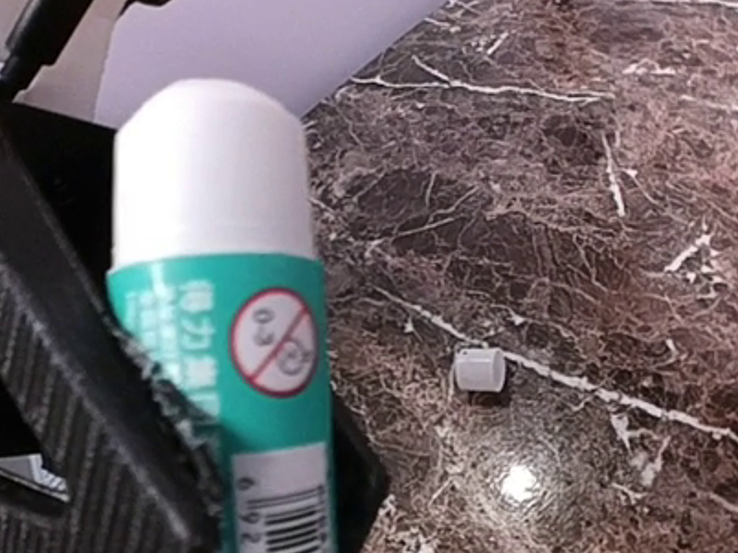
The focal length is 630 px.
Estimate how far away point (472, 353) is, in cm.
33.8
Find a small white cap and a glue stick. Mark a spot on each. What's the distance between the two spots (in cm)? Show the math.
Small white cap: pixel (212, 157), depth ≈ 5.8 cm
Glue stick: pixel (215, 282), depth ≈ 5.6 cm
Gap in the image plane ≈ 1.2 cm
Depth gap = 5.8 - 5.6 = 0.2 cm
Total distance = sqrt(gap in the image plane^2 + depth gap^2) = sqrt(1.2^2 + 0.2^2) = 1.2 cm
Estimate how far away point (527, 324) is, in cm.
35.4
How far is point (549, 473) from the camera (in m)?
0.30
